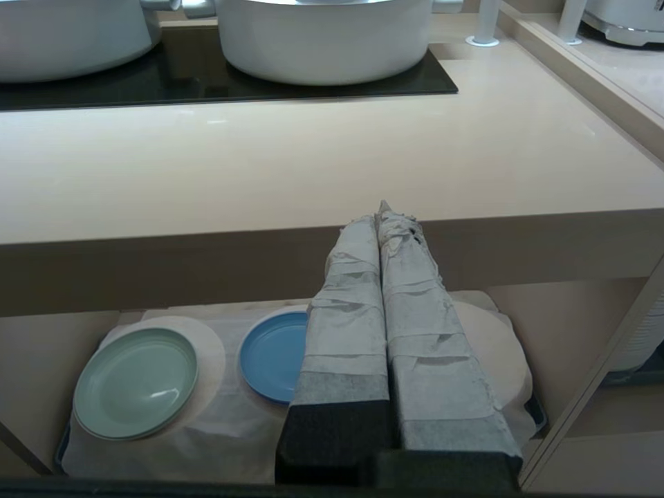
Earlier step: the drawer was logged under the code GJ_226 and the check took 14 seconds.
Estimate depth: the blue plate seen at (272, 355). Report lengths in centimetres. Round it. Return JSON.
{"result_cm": 77}

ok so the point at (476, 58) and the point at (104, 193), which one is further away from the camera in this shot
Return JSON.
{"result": "point at (476, 58)"}

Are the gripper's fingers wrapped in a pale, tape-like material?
Yes, both fingers are wrapped in a pale, tape-like material.

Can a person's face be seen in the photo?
No, there is no face in the photo.

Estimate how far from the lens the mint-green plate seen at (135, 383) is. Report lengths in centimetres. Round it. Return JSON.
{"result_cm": 73}

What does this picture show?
It shows a pale kitchen counter with large silvery pots on a black cooktop, and below it an open space holding plates, including a green one and a blue one.

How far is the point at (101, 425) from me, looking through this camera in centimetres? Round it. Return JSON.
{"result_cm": 68}

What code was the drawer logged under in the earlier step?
The drawer was logged under the code GJ_226.

